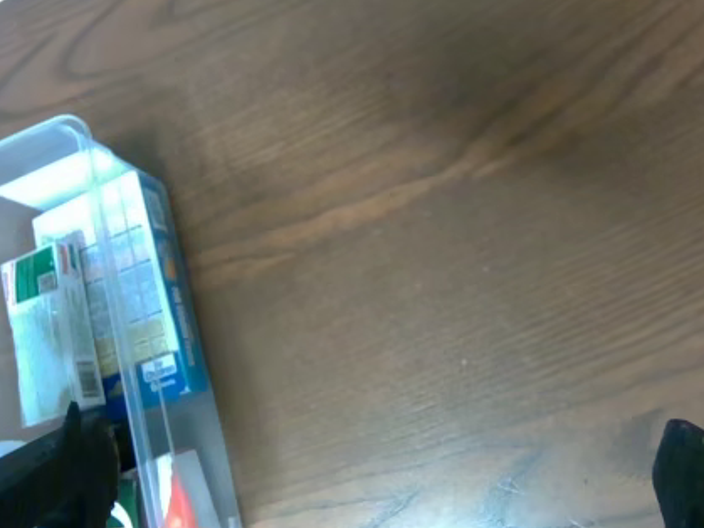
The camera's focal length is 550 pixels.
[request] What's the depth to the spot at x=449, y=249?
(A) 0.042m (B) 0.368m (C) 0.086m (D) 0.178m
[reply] (B)
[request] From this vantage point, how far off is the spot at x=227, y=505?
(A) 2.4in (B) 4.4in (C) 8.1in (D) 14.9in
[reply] (D)
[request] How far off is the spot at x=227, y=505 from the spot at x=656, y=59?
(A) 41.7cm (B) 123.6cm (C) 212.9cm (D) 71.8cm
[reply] (A)
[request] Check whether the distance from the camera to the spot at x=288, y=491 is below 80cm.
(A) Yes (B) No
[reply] (A)
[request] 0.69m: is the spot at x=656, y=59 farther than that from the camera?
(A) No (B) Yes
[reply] (A)
